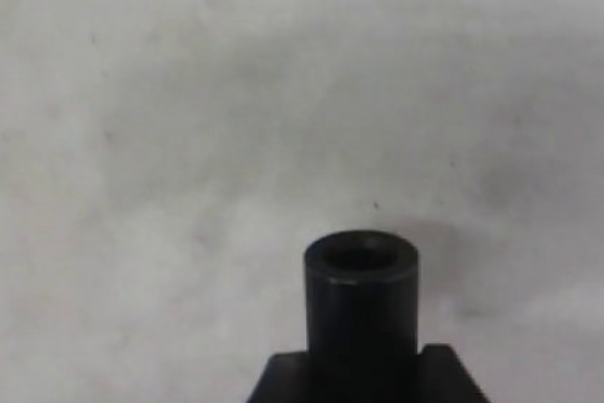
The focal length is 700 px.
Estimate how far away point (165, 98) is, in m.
0.12
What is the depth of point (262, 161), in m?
0.13
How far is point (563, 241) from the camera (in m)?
0.14
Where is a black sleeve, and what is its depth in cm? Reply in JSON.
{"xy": [361, 339], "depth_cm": 10.3}
